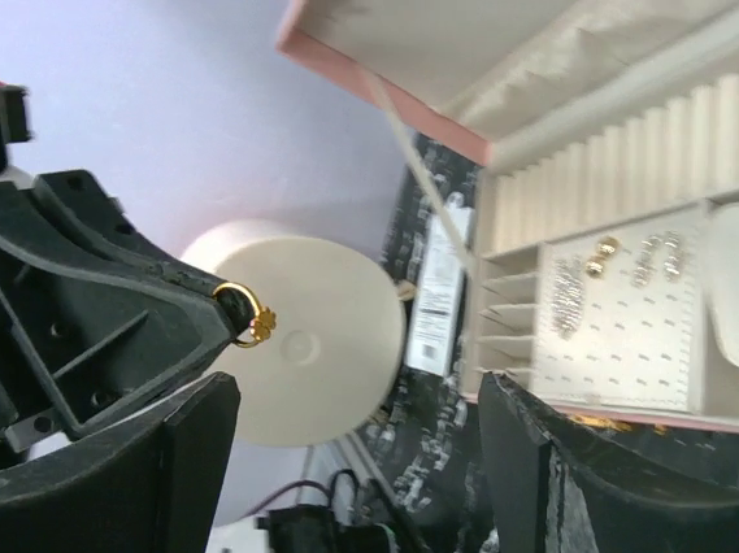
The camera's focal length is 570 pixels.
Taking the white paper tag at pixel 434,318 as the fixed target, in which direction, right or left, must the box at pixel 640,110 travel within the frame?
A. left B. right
A.

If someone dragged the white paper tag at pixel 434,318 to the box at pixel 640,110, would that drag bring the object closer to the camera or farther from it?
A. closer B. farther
A.

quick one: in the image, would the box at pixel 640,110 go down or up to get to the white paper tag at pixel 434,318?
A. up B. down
B.

